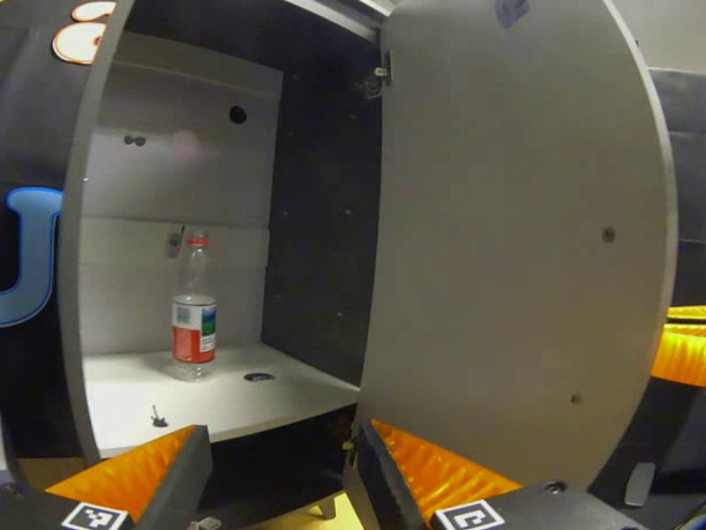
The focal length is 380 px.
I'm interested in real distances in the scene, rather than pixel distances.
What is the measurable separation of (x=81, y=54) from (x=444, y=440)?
1.04m

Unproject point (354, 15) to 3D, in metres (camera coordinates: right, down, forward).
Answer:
(0.025, -0.415, 0.432)

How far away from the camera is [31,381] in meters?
0.48

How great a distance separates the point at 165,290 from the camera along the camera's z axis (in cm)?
55.1

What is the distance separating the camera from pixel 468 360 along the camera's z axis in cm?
39.9

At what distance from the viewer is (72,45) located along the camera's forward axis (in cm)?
48.7

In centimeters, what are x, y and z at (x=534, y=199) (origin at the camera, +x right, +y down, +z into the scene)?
(19.1, -7.3, 34.5)

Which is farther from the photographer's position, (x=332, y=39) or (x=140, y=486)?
(x=332, y=39)

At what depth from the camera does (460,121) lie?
0.40m

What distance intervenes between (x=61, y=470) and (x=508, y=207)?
93.4 centimetres

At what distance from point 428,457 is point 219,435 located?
304 millimetres

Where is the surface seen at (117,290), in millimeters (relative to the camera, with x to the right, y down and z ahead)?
(-367, 49, 493)

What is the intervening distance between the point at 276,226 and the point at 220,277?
149 millimetres

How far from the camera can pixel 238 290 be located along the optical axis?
64.7 cm

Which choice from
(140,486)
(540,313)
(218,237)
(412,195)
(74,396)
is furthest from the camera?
(218,237)

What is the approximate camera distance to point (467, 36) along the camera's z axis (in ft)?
1.21

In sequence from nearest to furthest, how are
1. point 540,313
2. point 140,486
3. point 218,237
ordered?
point 140,486
point 540,313
point 218,237

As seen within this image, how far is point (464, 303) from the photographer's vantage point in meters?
0.41

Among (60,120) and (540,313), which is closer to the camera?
(540,313)

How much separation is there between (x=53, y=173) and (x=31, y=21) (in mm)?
442

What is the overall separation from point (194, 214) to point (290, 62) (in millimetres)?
372

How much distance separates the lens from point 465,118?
1.287ft

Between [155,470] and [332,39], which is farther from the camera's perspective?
[332,39]
